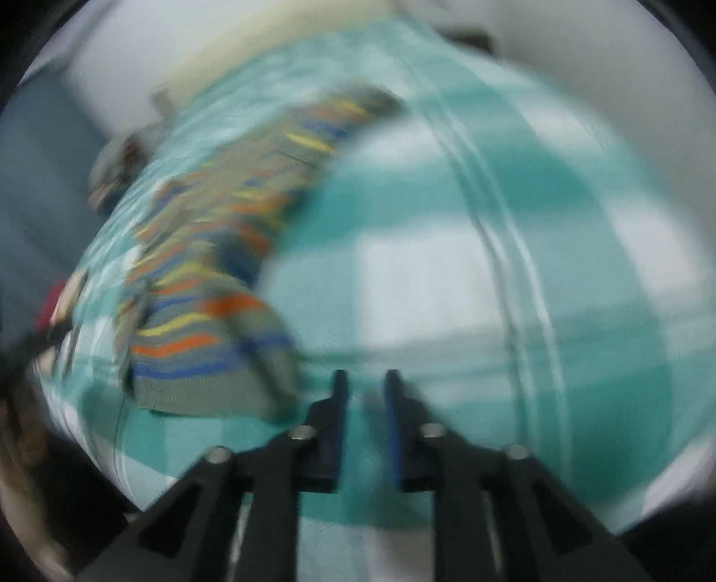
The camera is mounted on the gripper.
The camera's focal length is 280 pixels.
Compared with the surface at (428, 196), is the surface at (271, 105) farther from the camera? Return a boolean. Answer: True
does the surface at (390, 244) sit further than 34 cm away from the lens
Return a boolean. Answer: False
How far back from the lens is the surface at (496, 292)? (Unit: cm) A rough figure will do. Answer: 13 cm.
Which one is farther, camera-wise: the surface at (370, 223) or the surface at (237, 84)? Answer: The surface at (237, 84).
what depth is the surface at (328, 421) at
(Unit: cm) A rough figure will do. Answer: 9 cm.
